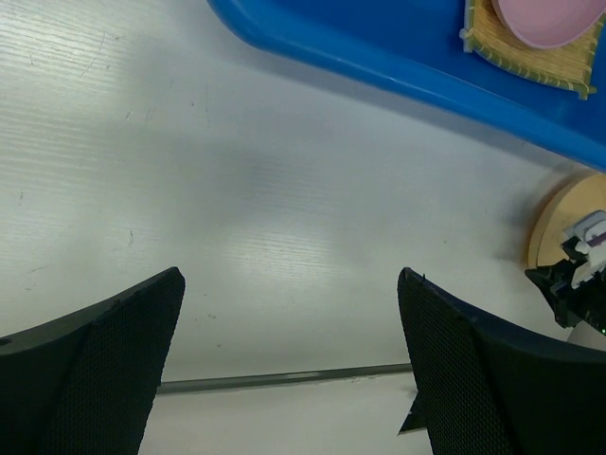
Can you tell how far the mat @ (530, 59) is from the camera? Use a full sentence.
Looking through the camera, the mat @ (530, 59) is about 0.408 m away.
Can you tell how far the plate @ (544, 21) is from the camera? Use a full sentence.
Looking through the camera, the plate @ (544, 21) is about 0.392 m away.
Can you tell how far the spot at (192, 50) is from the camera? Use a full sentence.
Looking through the camera, the spot at (192, 50) is about 0.294 m away.
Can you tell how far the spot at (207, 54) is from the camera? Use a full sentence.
Looking through the camera, the spot at (207, 54) is about 0.299 m away.
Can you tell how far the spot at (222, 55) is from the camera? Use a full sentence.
Looking through the camera, the spot at (222, 55) is about 0.303 m away.
